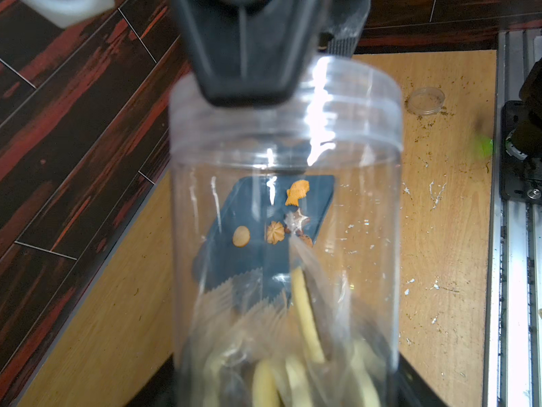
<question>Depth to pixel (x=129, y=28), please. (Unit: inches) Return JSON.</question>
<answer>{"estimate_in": 20.1}</answer>
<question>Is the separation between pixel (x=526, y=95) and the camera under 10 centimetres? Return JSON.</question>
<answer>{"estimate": false}</answer>
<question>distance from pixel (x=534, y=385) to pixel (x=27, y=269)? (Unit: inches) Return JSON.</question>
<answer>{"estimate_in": 30.4}</answer>
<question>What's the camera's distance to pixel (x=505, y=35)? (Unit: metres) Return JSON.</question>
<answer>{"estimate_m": 0.487}</answer>
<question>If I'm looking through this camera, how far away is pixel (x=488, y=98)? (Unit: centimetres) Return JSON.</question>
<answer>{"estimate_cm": 43.4}</answer>
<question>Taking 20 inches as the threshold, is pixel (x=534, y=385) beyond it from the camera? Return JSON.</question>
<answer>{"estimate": false}</answer>
